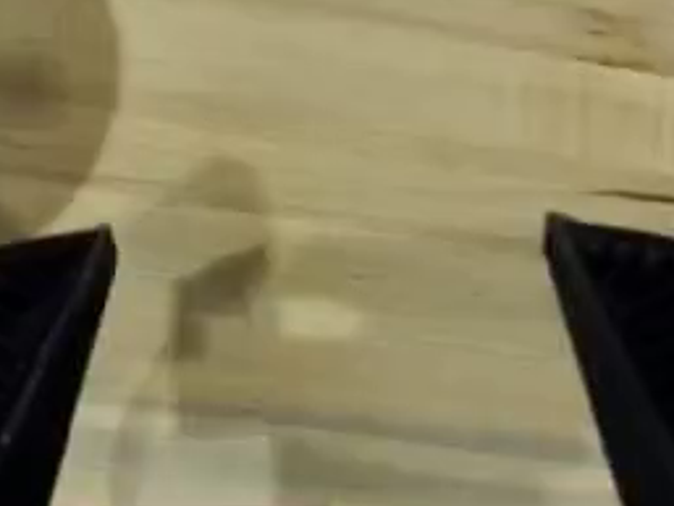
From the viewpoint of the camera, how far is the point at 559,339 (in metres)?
0.44

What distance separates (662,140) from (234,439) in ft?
0.77

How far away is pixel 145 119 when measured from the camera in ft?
1.38

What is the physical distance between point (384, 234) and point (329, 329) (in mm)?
48

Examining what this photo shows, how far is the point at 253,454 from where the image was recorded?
421mm

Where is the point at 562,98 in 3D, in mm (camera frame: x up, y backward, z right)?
(72, -440, 104)

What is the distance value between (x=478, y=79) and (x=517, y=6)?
0.04 metres

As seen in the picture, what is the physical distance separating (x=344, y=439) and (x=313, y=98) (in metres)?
0.15

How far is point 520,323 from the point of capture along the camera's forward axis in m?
0.43

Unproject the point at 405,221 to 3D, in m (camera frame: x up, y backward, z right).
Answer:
(0.014, -0.430, 0.030)

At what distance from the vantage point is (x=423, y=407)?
0.43 m

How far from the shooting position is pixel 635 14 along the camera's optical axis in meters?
0.44

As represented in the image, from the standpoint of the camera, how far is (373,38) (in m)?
0.43

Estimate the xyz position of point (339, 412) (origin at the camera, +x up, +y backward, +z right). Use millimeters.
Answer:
(-69, -425, 1)

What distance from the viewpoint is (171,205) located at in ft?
1.38

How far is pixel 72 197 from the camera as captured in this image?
1.362 ft

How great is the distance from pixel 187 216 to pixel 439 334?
0.402 ft

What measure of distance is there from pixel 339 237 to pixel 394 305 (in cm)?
3.9
